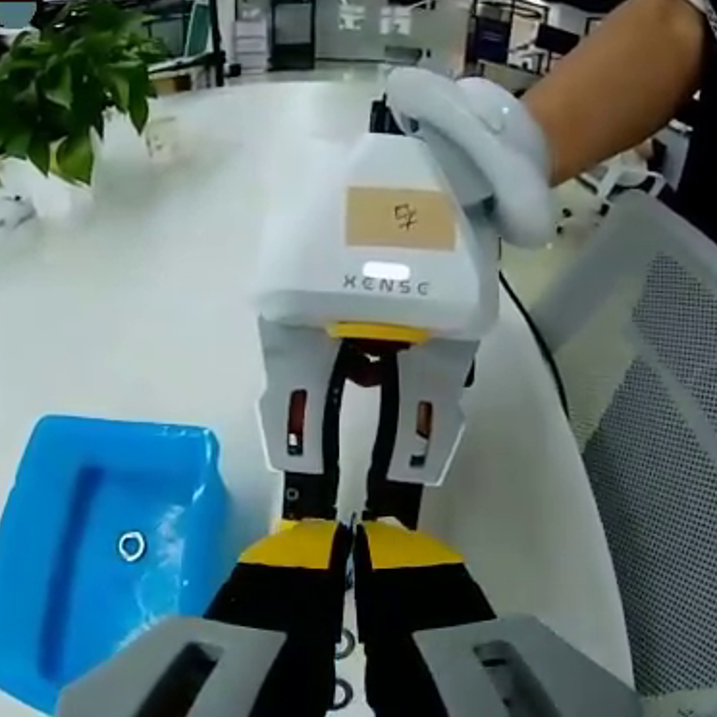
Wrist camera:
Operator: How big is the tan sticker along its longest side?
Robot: 2.5cm
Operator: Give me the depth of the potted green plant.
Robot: 32.1cm
